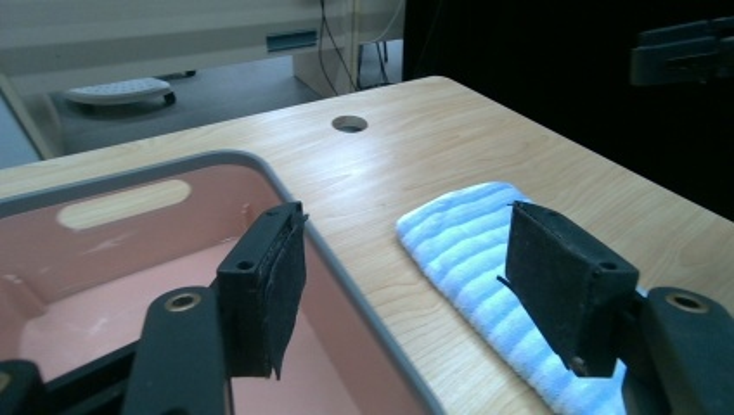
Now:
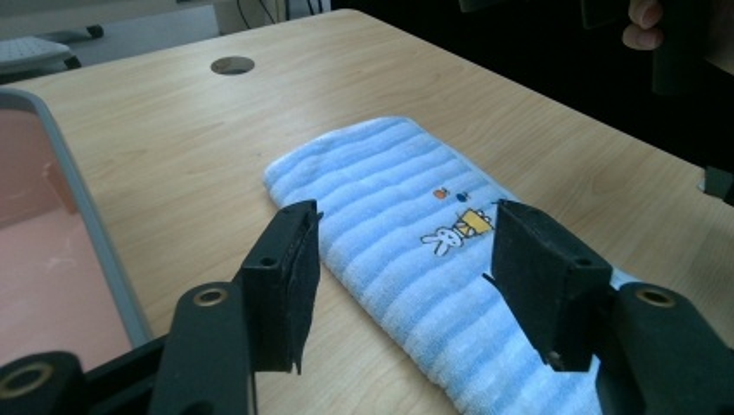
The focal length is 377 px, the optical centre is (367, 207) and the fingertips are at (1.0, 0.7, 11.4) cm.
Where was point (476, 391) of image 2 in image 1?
out of view
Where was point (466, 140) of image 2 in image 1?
[559, 206]
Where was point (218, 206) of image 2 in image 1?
[358, 247]
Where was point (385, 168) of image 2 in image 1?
[495, 227]
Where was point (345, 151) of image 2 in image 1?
[461, 210]
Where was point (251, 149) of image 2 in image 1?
[377, 200]
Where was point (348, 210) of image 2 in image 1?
[472, 261]
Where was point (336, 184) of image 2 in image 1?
[457, 238]
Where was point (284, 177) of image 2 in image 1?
[415, 228]
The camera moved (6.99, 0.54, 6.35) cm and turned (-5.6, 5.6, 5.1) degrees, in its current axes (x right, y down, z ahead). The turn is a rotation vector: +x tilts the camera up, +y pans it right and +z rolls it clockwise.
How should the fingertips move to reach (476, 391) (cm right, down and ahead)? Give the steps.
Same point in image 1: out of view, so can't triangulate
Depth ≈ 17.9 cm
Right of the camera = (x − centre x) × depth ÷ focal length = (476 − 367) × 17.9 ÷ 377 = 5.2 cm
Down from the camera = (y − centre y) × depth ÷ focal length = (391 − 207) × 17.9 ÷ 377 = 8.7 cm
Offset = (right, down, depth) − fingertips = (5.2, 8.7, 17.9) − (1.0, 0.7, 11.4) = (4.2, 8.0, 6.5) cm
Would closing now pinch that exact spot? no
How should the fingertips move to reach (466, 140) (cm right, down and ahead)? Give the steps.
Same point in image 1: (559, 206)
Lens distortion: small
With the camera's turn undone = (559, 206) rotated by (5.6, -5.6, -5.1) degrees = (513, 155)
Parallax in x = 513 − 466 = 47 px
Pixels from centre = 513 − 367 = 146 px
Depth = (focal length × move right − pixels from centre × move ahead) ÷ parallax = (377 × 6.99 − 146 × 6.35) ÷ 47 = (2635.23 − 927.1) ÷ 47 = 1708.13 ÷ 47 = 36.3 cm
Right of the camera = (x − centre x) × depth ÷ focal length = (466 − 367) × 36.3 ÷ 377 = 9.5 cm
Down from the camera = (y − centre y) × depth ÷ focal length = (140 − 207) × 36.3 ÷ 377 = -6.5 cm
Offset = (right, down, depth) − fingertips = (9.5, -6.5, 36.3) − (1.0, 0.7, 11.4) = (8.5, -7.2, 24.9) cm
Would closing now pinch that exact spot? no
